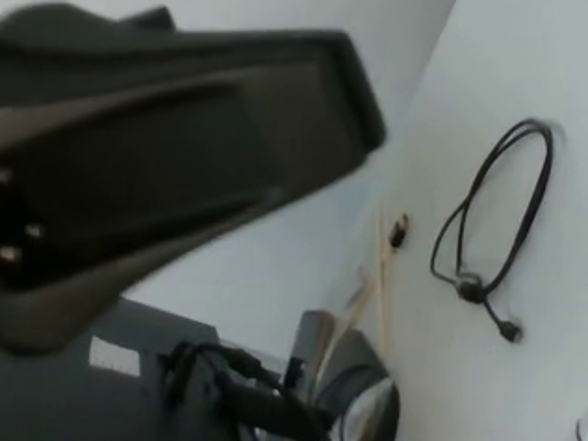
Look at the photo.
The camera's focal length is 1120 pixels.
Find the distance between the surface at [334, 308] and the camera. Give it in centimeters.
111
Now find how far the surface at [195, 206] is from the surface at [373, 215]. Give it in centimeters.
88
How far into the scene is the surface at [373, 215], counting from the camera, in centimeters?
109
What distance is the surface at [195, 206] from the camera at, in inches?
9
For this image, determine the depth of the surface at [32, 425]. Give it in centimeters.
73
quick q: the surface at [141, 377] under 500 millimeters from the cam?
no
